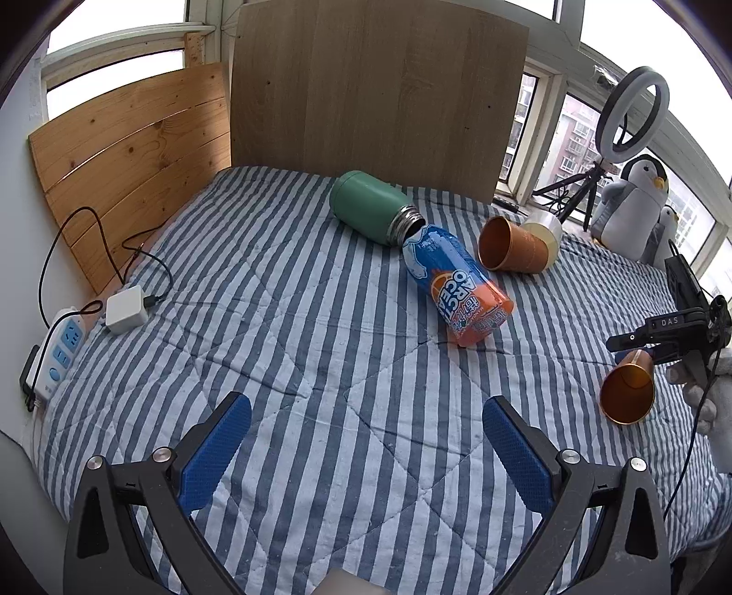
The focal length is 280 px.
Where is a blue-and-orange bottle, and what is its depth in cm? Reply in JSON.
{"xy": [474, 306], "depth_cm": 23.0}
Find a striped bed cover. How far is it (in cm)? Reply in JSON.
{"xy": [364, 465], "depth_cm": 18.6}
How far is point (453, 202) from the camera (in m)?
0.455
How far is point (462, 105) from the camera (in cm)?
38.0
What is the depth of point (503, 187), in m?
0.568
